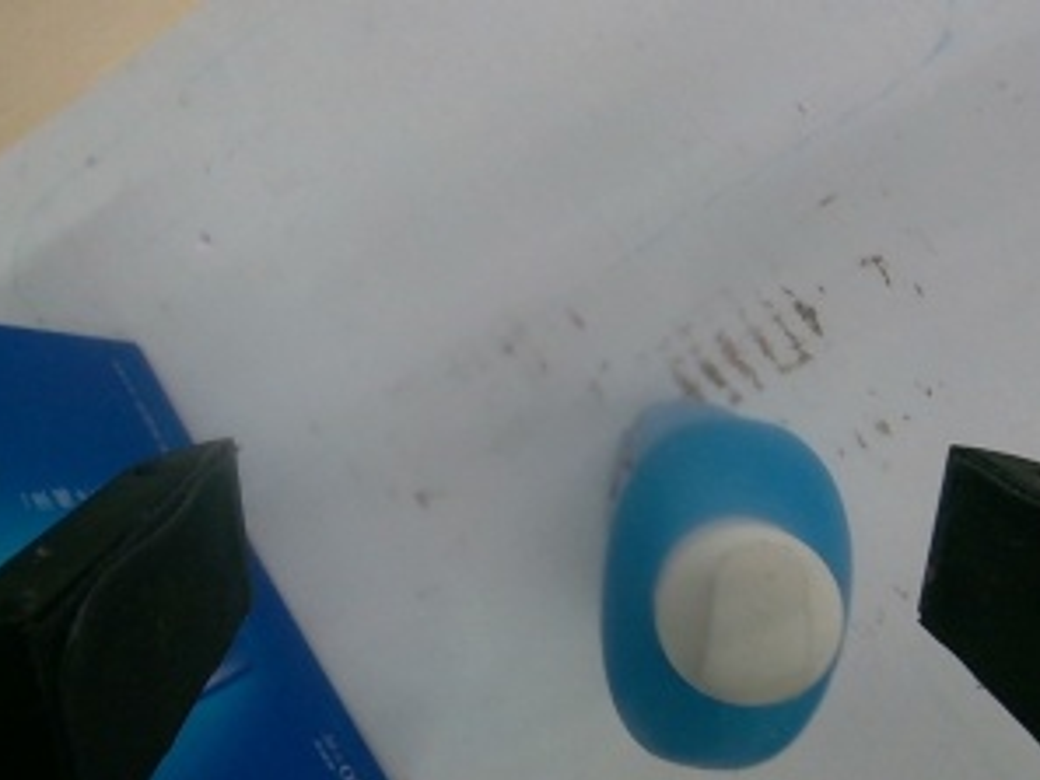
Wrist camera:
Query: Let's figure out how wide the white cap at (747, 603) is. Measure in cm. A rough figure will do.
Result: 3 cm
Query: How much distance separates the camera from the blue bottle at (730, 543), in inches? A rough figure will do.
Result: 5 in
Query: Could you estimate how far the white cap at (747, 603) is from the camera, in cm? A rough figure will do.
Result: 13 cm
